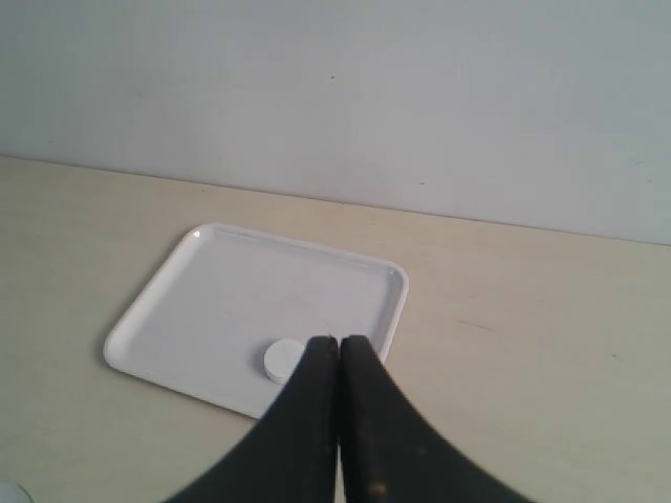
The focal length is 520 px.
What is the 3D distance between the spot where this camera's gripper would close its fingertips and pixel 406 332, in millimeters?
404

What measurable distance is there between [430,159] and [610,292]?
0.748 feet

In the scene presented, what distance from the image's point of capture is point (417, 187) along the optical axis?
60.4 cm

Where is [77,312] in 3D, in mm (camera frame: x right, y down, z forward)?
(-267, 86, 542)

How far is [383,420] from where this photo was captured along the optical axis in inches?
3.20

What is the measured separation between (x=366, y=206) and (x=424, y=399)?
0.265 m

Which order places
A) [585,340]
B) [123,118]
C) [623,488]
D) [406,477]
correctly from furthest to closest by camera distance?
[123,118], [585,340], [623,488], [406,477]

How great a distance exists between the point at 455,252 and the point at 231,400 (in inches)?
11.36

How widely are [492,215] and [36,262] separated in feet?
1.733

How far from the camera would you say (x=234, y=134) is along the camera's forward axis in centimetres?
62.7

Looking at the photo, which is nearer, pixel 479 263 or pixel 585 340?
pixel 585 340

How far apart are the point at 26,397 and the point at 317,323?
0.274 m

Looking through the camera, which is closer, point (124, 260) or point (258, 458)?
point (258, 458)

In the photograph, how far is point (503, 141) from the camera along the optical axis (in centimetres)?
52.7

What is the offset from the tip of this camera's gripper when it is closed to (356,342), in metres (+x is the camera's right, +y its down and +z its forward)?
(0.003, -0.010, -0.010)

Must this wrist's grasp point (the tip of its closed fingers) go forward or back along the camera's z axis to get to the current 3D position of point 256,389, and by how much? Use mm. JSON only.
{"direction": "forward", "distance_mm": 360}

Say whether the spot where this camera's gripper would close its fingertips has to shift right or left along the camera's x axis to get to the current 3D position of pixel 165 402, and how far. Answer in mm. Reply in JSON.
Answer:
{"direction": "left", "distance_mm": 152}

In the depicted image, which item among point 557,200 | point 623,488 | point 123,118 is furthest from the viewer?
point 123,118

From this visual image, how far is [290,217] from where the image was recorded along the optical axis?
65.0 centimetres

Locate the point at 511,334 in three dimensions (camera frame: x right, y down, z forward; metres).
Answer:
(0.171, 0.102, 0.502)

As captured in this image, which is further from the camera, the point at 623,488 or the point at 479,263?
the point at 479,263

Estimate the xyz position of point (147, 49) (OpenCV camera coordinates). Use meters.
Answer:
(-0.203, -0.197, 0.568)

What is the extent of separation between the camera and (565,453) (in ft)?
1.374

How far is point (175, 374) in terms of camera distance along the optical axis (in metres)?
0.488

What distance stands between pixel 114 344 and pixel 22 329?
0.348 feet

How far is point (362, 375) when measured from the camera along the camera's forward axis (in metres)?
0.096

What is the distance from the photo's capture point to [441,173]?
1.901ft
